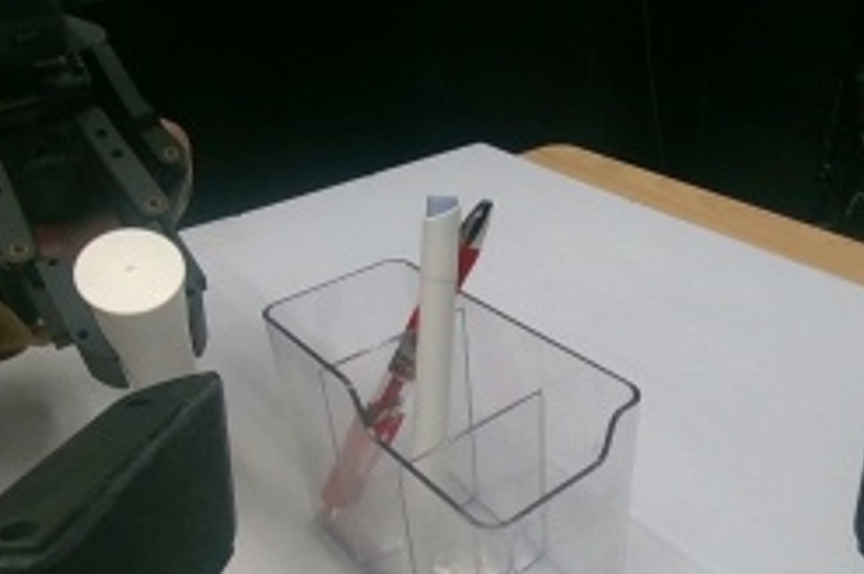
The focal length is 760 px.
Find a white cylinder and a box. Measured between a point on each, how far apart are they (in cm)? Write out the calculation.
White cylinder: pixel (127, 264), depth ~ 19.8 cm
Box: pixel (484, 526), depth ~ 19.9 cm
Difference across the image ~ 11.6 cm
Depth difference = 19.9 - 19.8 = 0.1 cm
Total distance = sqrt(difference across the image**2 + depth difference**2) = sqrt(11.6**2 + 0.1**2) = 11.6 cm
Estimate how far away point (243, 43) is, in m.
1.113
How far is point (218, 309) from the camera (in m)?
0.490
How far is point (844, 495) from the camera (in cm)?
32.1
